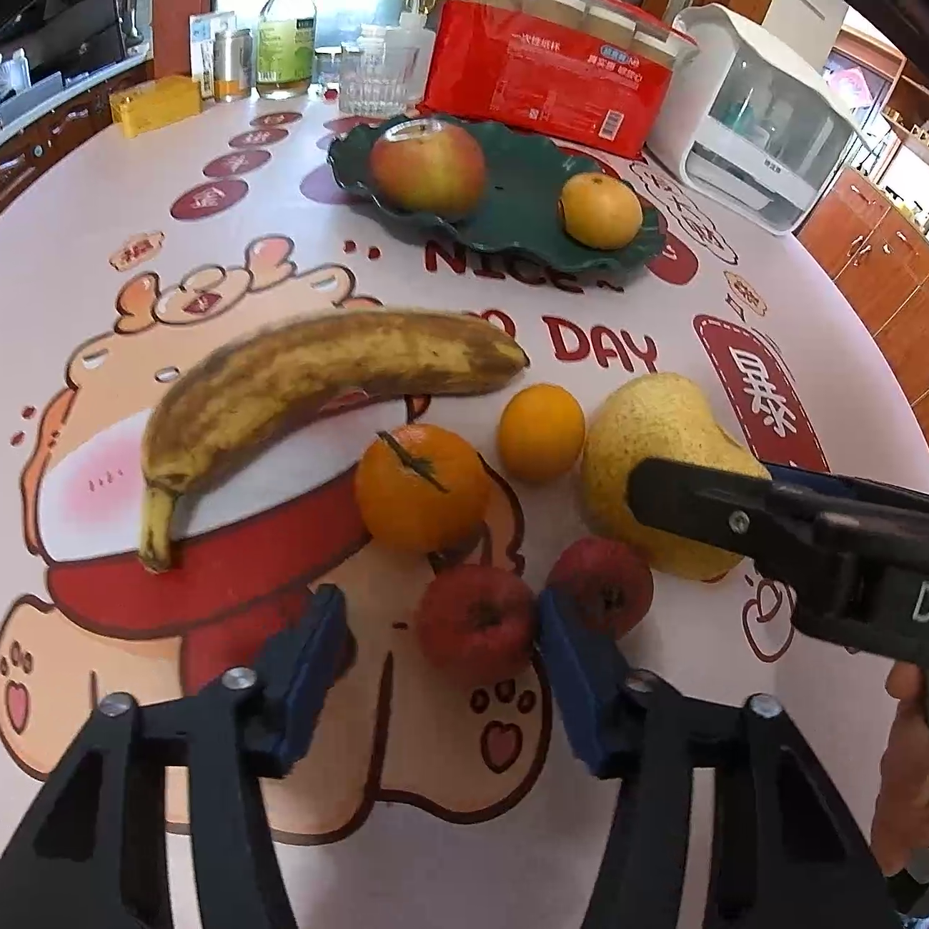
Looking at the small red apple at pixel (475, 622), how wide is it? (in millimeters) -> 32 mm.
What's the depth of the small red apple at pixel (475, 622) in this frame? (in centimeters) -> 10.8 cm.
